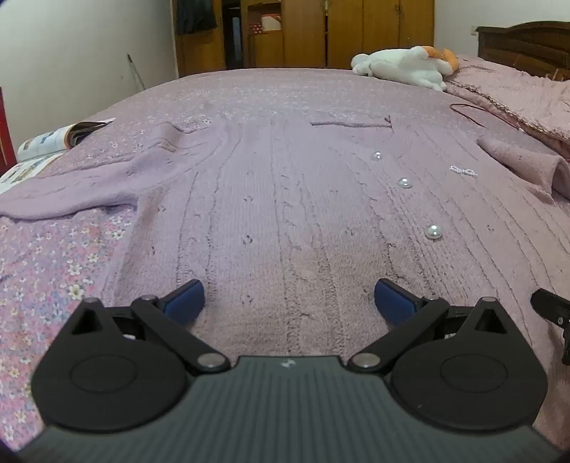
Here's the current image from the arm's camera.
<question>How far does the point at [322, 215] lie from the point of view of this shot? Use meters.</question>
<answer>Around 0.198 meters.</answer>
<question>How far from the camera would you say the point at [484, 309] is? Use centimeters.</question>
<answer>About 7.0 centimeters.</answer>
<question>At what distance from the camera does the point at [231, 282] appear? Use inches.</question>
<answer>The point at [231, 282] sits about 5.9 inches away.</answer>
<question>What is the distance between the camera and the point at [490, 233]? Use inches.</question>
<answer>7.0 inches or so.</answer>
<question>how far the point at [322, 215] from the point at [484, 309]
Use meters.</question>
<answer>0.139 meters or so.</answer>
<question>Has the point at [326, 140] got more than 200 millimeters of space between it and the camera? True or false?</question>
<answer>True</answer>
